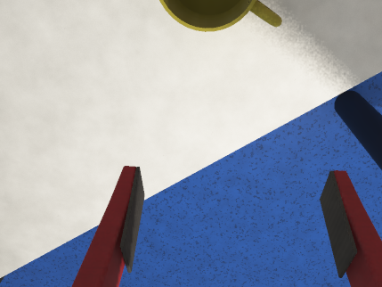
point (228,259) depth beyond point (203,73) (feet): 4
measured distance point (66,137) to point (228,259) (feet): 4
point (148,209) depth (feet): 5
deeper of point (66,137) and point (216,256): point (216,256)
far object point (283,180) vs point (286,282): point (286,282)
